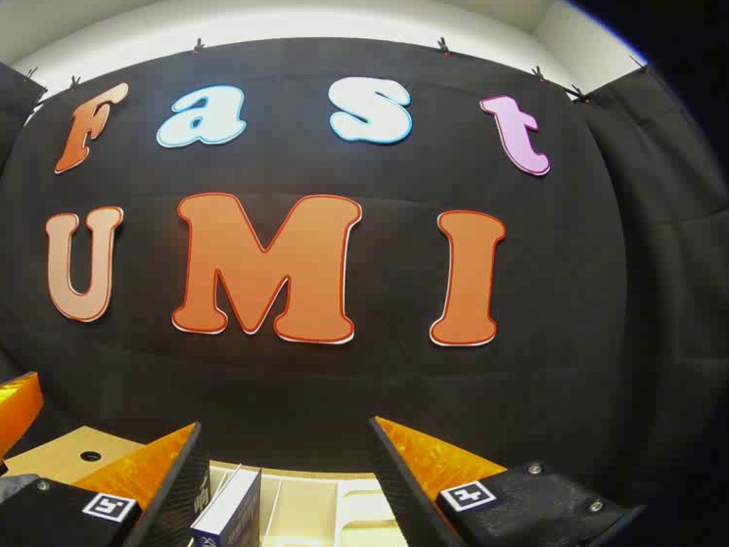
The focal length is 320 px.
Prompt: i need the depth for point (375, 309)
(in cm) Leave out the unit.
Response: 57.0

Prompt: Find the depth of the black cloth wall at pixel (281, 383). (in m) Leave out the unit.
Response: 0.552

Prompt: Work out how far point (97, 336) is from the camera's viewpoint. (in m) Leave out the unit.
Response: 0.498

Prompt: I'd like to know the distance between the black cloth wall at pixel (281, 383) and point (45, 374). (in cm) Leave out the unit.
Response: 68.9

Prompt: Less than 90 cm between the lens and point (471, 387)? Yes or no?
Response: yes

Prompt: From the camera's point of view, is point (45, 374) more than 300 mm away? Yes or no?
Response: yes

